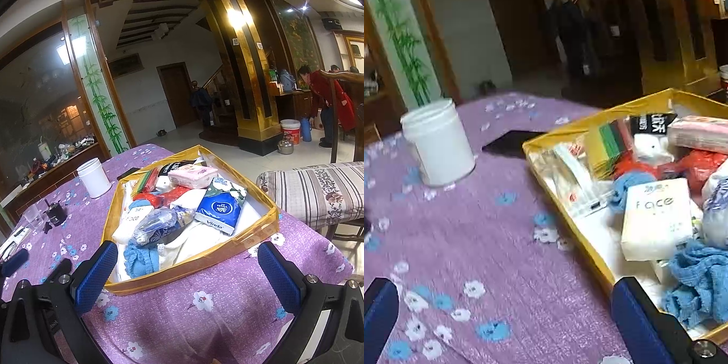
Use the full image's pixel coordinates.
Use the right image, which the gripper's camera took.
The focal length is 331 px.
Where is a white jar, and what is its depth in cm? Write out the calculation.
Position in the image: (439, 141)
Opposite edges: (415, 154), (465, 133)
Apparent size = √((465 − 415)² + (154 − 133)²) = 54 px
Actual size ≈ 7.8 cm
Distance from the camera = focal length × actual size / apparent size = 331 × 7.8 / 54 = 47.8 cm
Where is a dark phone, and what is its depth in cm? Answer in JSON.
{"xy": [507, 143], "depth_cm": 52.2}
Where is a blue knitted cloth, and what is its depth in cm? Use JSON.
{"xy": [713, 282], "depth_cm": 15.3}
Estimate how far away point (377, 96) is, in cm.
126.1
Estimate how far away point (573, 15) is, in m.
2.893
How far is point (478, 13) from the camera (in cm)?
439.8
